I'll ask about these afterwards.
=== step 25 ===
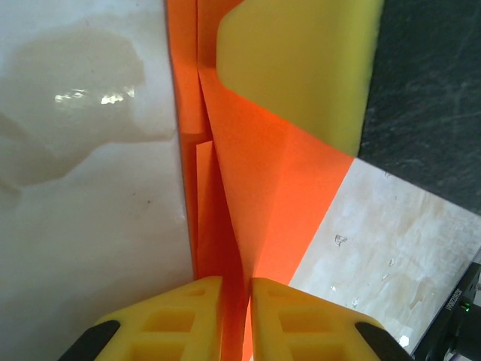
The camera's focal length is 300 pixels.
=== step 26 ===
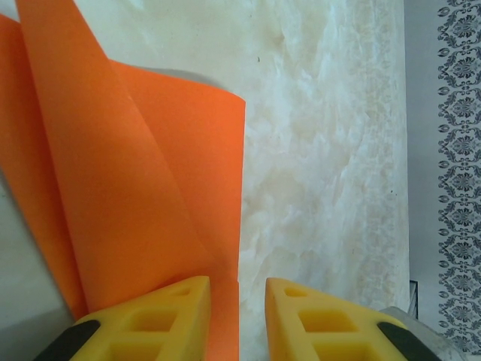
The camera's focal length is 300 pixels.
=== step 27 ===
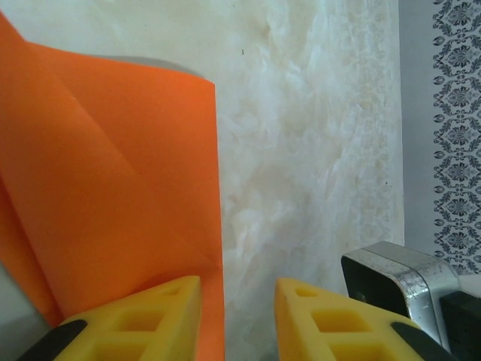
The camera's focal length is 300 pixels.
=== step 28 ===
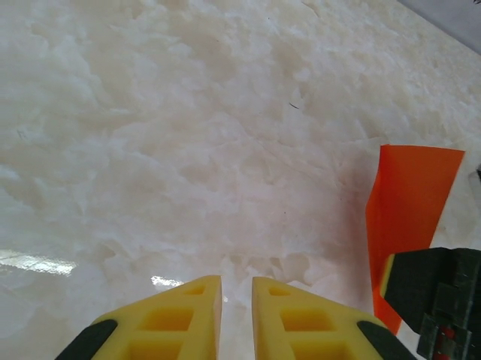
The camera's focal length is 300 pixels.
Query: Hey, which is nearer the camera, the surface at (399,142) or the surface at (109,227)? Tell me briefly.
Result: The nearer one is the surface at (109,227).
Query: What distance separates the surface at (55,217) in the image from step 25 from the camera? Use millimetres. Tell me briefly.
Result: Roughly 62 millimetres from the viewpoint.
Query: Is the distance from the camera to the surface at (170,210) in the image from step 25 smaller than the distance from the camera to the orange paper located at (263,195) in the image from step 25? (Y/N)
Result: Y
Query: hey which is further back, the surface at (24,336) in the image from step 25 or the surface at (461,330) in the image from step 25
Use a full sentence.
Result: The farther one is the surface at (461,330) in the image from step 25.
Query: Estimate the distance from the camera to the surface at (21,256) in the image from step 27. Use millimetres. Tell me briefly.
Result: 64 millimetres from the camera.
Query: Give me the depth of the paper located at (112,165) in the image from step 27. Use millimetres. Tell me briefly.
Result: Looks like 76 millimetres.
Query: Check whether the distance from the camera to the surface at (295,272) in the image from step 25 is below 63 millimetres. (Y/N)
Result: N
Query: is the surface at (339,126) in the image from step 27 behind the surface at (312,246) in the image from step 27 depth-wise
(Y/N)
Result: Y
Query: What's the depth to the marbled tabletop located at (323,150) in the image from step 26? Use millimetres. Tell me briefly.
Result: Around 193 millimetres.
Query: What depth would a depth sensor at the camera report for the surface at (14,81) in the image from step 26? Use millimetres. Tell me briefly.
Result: About 61 millimetres from the camera.
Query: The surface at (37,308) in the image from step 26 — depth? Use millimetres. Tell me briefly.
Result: That's 65 millimetres.
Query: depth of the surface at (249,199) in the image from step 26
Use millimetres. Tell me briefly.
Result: Approximately 128 millimetres.
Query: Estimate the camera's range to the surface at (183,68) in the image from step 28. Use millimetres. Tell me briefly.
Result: 263 millimetres or so.
